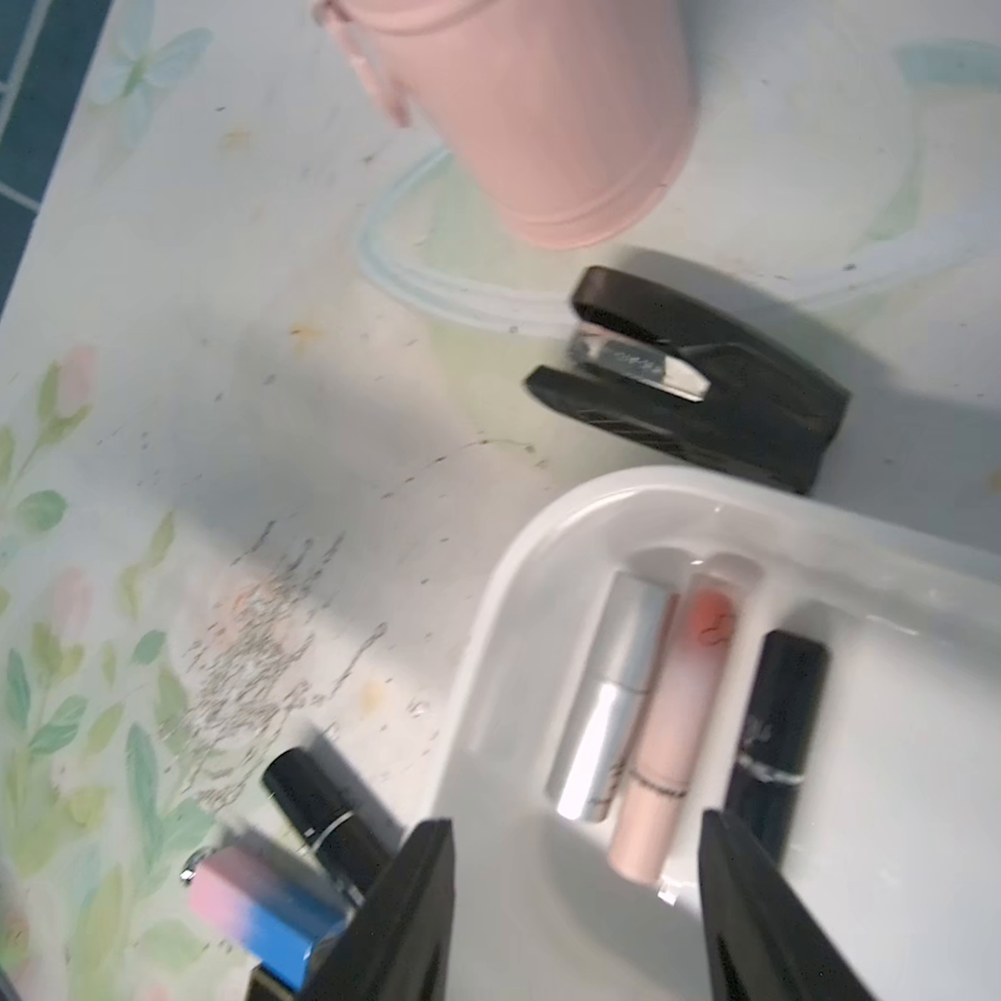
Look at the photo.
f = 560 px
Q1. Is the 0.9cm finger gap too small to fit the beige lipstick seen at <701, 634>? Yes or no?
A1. yes

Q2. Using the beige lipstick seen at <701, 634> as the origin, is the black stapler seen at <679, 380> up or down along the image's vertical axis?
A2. up

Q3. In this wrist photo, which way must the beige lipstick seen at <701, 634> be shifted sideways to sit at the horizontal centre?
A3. left

